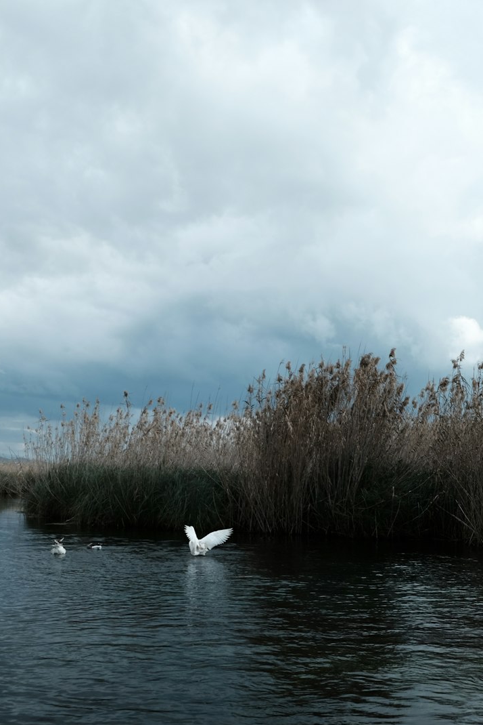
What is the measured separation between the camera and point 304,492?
10125mm

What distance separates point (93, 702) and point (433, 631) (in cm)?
236

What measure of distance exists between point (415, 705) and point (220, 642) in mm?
1313

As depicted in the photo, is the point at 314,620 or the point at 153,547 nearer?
the point at 314,620

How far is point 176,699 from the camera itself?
309 centimetres

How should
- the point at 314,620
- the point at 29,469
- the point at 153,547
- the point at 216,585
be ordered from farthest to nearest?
1. the point at 29,469
2. the point at 153,547
3. the point at 216,585
4. the point at 314,620

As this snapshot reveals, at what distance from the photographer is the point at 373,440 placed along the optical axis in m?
10.4

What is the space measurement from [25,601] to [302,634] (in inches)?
84.0

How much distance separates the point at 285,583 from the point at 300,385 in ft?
16.0

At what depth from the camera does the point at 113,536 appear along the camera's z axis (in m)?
9.97

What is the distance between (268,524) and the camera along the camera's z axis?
10.3 meters

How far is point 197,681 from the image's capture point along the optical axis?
132 inches

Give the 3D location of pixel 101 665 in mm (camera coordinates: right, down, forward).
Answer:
(-705, 1520, 3586)

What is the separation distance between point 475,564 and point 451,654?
13.1 ft

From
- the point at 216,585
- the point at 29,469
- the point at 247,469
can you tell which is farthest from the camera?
the point at 29,469

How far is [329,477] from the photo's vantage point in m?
10.1

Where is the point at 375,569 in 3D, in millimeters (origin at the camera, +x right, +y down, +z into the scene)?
(1299, 2019, 7067)

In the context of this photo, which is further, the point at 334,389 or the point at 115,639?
the point at 334,389

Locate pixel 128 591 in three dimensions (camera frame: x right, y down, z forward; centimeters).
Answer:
(-89, 182, 567)

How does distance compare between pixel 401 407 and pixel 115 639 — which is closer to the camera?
pixel 115 639

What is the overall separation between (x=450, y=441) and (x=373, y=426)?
1.07 m

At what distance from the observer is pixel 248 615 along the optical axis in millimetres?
4847

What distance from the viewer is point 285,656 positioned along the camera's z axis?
383 cm
